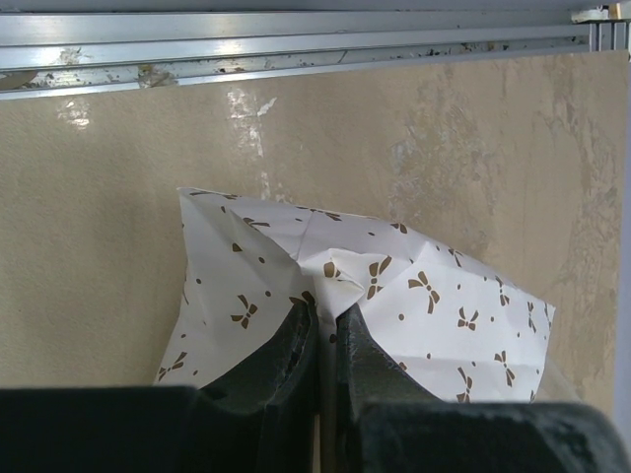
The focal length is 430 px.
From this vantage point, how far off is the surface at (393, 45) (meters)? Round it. 0.31
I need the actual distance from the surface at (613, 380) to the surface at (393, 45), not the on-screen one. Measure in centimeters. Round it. 52
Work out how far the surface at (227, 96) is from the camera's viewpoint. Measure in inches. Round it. 9
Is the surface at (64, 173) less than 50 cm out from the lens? yes
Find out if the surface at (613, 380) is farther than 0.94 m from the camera no
